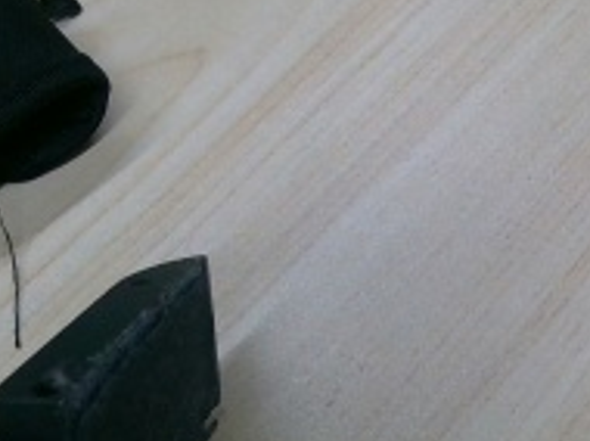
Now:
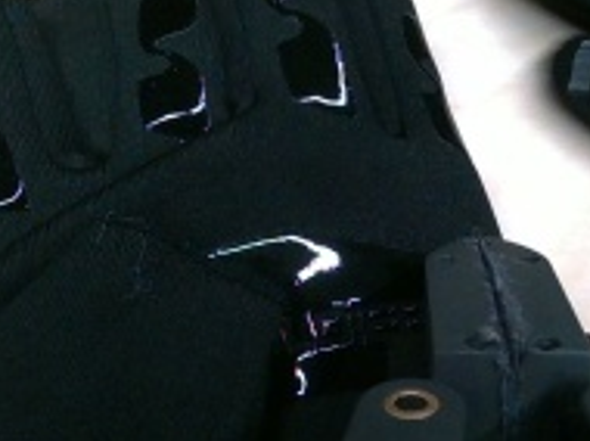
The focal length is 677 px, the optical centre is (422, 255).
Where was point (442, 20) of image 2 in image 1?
out of view
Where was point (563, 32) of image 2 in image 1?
out of view
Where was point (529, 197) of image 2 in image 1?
out of view
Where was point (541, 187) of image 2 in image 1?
out of view
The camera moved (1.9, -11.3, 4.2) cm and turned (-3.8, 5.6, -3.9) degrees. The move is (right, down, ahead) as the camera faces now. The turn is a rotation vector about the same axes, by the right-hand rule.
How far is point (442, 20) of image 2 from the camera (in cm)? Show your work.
Same point in image 1: out of view, so can't triangulate
Estimated depth: about 14.9 cm
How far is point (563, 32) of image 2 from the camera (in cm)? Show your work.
Same point in image 1: out of view, so can't triangulate
Estimated depth: about 15.2 cm
